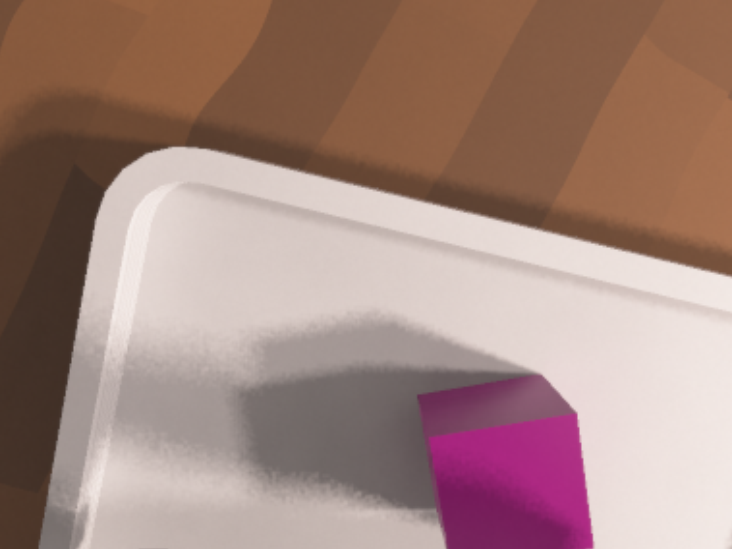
Question: how far is it the cube @ (506,472) to the tray @ (321,466)
In cm, please.
Answer: roughly 5.2 cm

Question: Can you tell how far the tray @ (321,466) is from the camera in cm?
Answer: roughly 19.3 cm

Question: Camera distance of the point at (466,375) in cm?
Answer: roughly 19.1 cm

Question: How far into the scene is the cube @ (506,472), counting from the camera in cm?
Answer: roughly 16.2 cm

Question: If I drew a straight line from the point at (418,6) to the point at (209,211), how long would it be in cm?
Answer: roughly 6.7 cm

Question: Distance of the point at (279,474) relative to the point at (466,375) in cm?
Answer: roughly 5.4 cm

Question: Distance of the point at (404,459) relative to the point at (729,12) in cm?
Answer: roughly 12.8 cm

Question: Depth estimate for the point at (418,6), please. In cm, please.
Answer: roughly 18.2 cm

